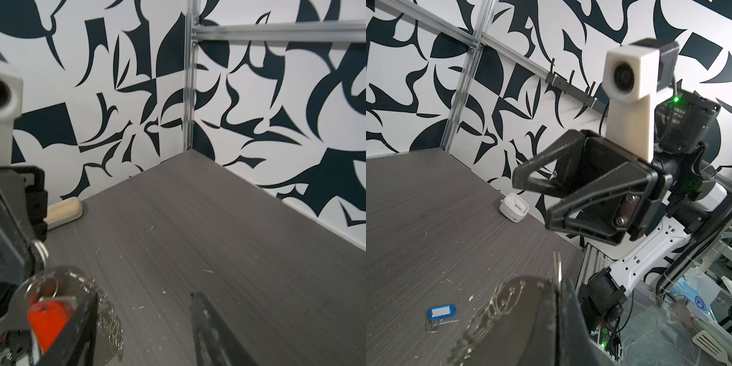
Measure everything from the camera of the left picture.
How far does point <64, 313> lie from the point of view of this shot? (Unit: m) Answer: Along the camera's viewing axis, point <64, 313> is 0.091 metres out.
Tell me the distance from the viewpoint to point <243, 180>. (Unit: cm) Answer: The depth of point <243, 180> is 77.1 centimetres.
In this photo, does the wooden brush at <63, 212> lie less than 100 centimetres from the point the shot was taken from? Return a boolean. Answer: true
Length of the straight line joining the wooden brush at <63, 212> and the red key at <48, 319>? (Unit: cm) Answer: The real-world distance between the wooden brush at <63, 212> and the red key at <48, 319> is approximately 57.2 centimetres.
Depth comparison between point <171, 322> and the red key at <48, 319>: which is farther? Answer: Seen from the camera, of point <171, 322> and the red key at <48, 319> the further one is point <171, 322>.
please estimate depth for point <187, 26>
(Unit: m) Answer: Seen from the camera, point <187, 26> lies at a depth of 0.714 metres.
